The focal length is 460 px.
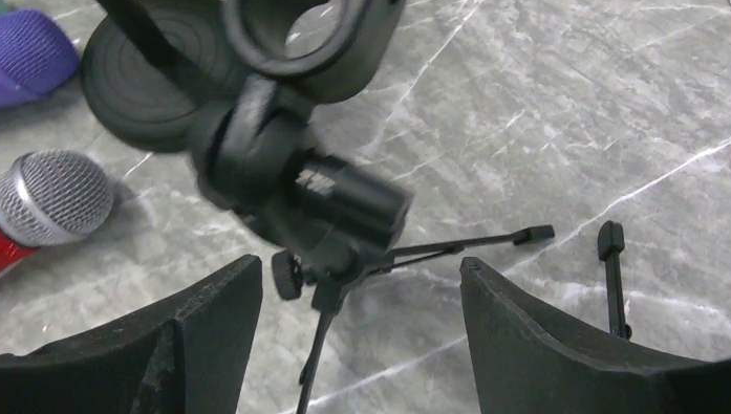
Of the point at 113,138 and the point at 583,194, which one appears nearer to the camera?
the point at 583,194

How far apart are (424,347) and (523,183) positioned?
0.364ft

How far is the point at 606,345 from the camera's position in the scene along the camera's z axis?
2.95 inches

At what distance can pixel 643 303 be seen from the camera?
0.804 ft

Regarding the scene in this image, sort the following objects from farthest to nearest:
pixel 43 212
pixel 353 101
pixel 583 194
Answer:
pixel 353 101 → pixel 583 194 → pixel 43 212

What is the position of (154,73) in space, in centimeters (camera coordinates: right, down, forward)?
(-12.7, -8.0, 27.6)

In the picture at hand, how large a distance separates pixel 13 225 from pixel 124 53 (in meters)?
0.119

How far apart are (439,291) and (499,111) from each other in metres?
0.117

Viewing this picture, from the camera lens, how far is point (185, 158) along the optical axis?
0.919 ft

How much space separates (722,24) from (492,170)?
18.4cm

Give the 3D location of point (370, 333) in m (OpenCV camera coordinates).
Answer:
(0.003, 0.069, 0.248)

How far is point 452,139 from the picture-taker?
10.84 inches

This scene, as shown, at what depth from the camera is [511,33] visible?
0.293m

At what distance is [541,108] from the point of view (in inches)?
10.94

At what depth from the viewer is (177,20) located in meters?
0.284

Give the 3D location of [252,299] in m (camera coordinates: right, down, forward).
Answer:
(-0.034, 0.028, 0.139)

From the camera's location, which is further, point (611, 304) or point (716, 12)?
point (716, 12)

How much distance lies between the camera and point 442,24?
0.974ft

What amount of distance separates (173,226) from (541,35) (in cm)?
25.9

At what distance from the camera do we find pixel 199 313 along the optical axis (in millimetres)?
99

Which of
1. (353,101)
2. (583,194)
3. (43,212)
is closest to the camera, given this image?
(43,212)

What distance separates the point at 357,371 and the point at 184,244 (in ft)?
0.404

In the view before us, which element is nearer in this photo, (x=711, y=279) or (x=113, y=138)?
(x=711, y=279)
